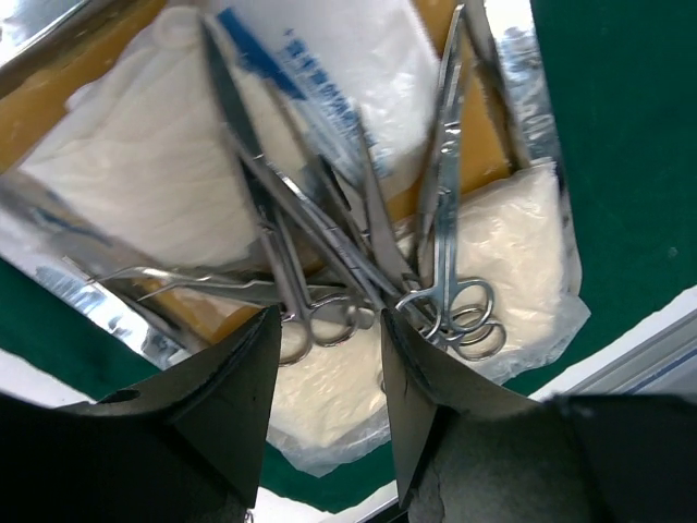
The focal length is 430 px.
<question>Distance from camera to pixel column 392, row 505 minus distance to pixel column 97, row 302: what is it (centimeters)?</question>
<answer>19.7 cm</answer>
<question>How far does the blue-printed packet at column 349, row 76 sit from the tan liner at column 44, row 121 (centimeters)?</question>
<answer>9.3 cm</answer>
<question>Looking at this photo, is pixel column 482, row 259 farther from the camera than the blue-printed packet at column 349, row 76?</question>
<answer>yes</answer>
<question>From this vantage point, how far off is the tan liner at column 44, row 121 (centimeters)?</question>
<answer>12.8 cm</answer>
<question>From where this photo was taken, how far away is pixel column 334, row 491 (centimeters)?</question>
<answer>29.1 cm</answer>
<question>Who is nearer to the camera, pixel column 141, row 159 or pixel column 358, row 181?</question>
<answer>pixel column 141, row 159</answer>
